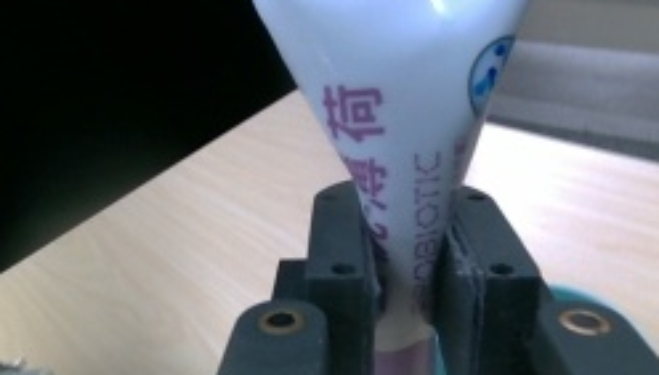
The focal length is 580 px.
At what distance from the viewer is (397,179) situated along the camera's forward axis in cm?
8.0

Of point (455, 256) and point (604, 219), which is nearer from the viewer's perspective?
point (455, 256)

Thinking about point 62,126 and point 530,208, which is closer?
point 530,208

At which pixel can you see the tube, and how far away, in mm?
[397,62], 69 mm

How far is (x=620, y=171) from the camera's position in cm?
46.7

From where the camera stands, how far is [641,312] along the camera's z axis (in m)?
0.350

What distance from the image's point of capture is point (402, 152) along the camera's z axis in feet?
0.252

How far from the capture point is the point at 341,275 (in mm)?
77

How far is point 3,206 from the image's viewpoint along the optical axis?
98.5 centimetres

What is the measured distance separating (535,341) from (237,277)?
0.416m

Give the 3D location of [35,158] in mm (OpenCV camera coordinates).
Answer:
(-500, -50, 994)

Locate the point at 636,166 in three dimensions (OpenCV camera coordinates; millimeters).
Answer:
(254, -18, 468)

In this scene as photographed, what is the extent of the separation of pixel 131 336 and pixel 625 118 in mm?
1609

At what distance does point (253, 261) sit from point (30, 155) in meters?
0.679

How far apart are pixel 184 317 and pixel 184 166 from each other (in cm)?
24.9

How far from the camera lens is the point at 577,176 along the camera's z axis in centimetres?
47.6

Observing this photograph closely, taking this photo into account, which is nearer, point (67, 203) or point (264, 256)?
point (264, 256)

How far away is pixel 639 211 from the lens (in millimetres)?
425
